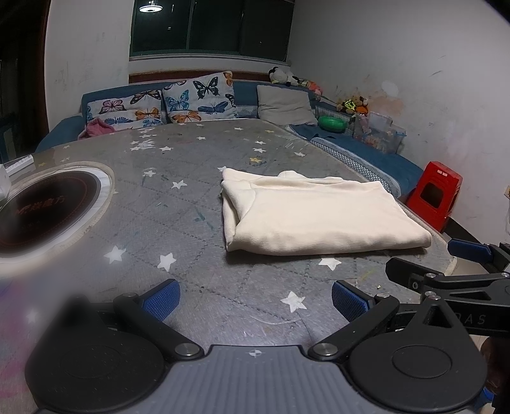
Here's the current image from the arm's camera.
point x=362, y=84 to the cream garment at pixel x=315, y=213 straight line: 233 centimetres
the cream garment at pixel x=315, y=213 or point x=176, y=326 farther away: the cream garment at pixel x=315, y=213
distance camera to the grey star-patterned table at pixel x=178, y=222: 26 centimetres
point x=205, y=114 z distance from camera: 172 centimetres
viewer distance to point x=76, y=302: 7 centimetres
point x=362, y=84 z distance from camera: 187 centimetres
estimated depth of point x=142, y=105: 146 centimetres
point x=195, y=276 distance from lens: 20 centimetres
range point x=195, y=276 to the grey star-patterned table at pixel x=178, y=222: 8 centimetres
